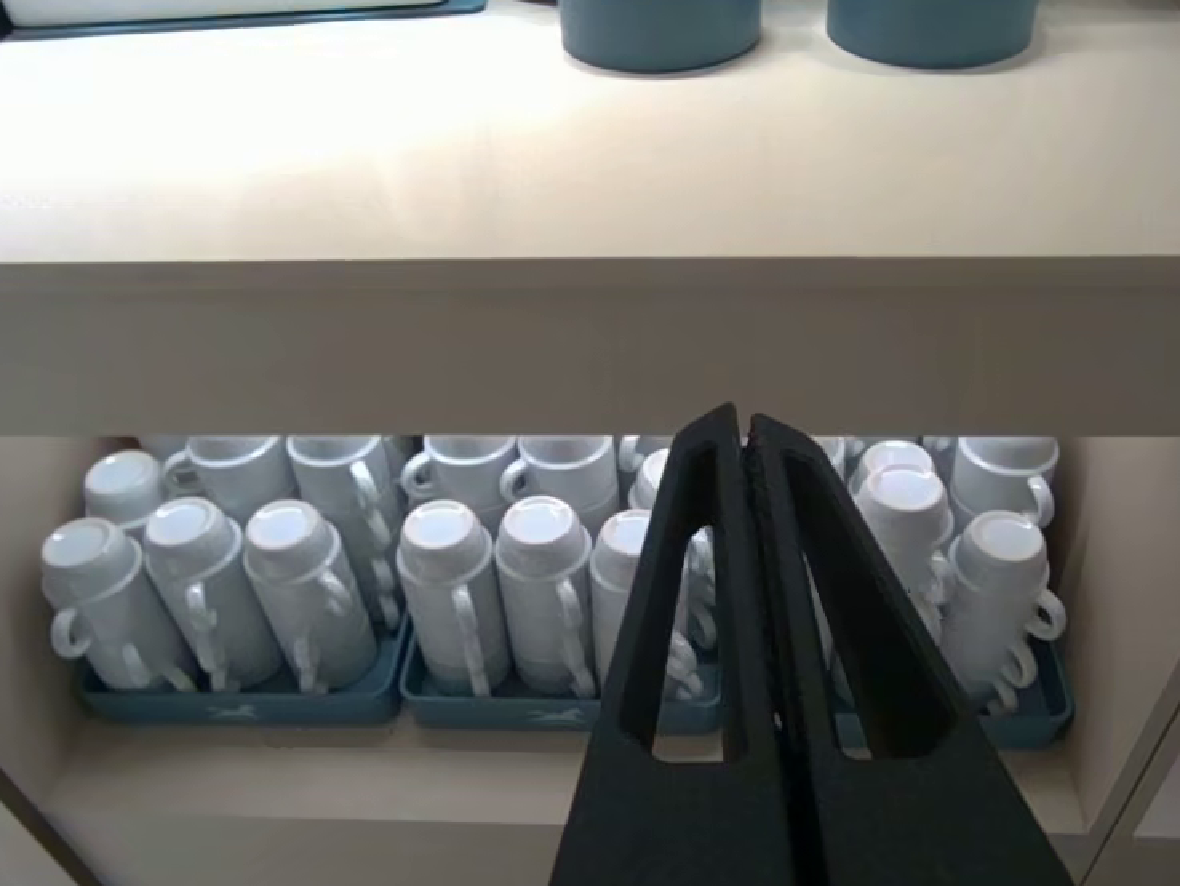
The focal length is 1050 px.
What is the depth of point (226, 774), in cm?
84.2
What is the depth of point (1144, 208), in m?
0.455
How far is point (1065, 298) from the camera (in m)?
0.443
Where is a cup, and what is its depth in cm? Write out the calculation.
Position in the image: (293, 560)
Edge pixels: (264, 614), (352, 577)
Apparent size = √((352 − 264)² + (614 − 577)²) = 95 px
Actual size ≈ 7.8 cm
Depth = focal length × actual size / apparent size = 1050 × 7.8 / 95 = 86.2 cm
